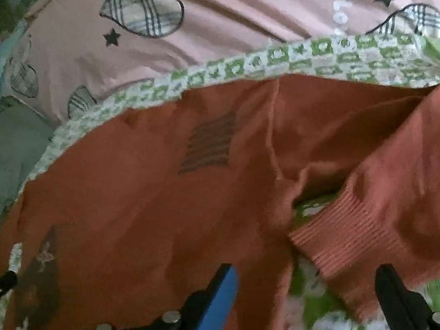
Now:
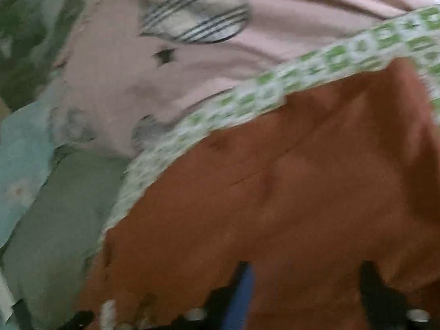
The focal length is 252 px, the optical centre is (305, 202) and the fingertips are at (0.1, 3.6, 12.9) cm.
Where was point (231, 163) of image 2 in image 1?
[136, 139]
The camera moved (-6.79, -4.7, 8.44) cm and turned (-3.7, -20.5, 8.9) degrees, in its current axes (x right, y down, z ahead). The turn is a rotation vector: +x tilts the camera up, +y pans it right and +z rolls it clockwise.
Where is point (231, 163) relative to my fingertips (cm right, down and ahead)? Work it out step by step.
Same point in image 1: (136, 139)
Lens distortion: too large to triangulate
Depth ≈ 31.9 cm
Right of the camera ≈ -9.7 cm
Down from the camera ≈ -5.2 cm
Offset = (right, down, depth) − fingertips = (-9.7, -5.2, 31.9) − (0.1, 3.6, 12.9) = (-9.8, -8.8, 19.0) cm
Would the fingertips close on that exact spot? no
